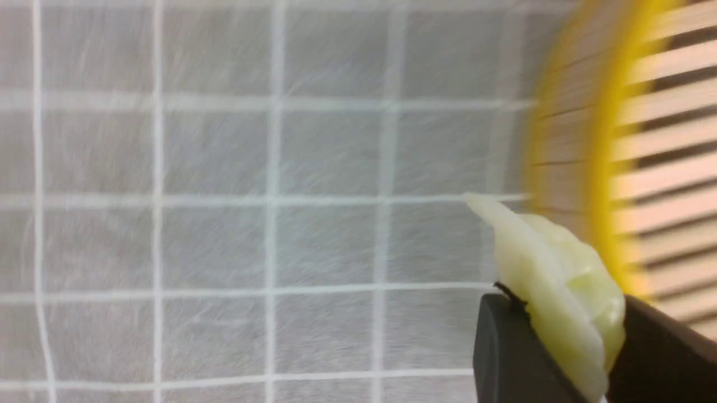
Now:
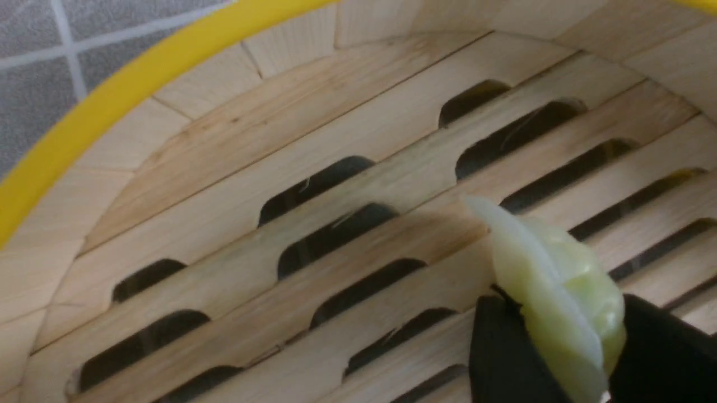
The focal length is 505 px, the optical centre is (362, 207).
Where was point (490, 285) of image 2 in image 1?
moved
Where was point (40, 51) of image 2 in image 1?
out of view
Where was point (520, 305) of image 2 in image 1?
on the gripper
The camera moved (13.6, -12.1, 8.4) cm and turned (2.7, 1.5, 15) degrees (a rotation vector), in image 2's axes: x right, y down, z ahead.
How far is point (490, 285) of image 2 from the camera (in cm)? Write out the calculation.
Match in image 1: it moved, so can't triangulate
Estimated depth ≈ 11.4 cm
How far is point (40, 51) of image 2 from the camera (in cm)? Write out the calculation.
Match in image 1: out of view, so can't triangulate
Estimated depth ≈ 13.5 cm
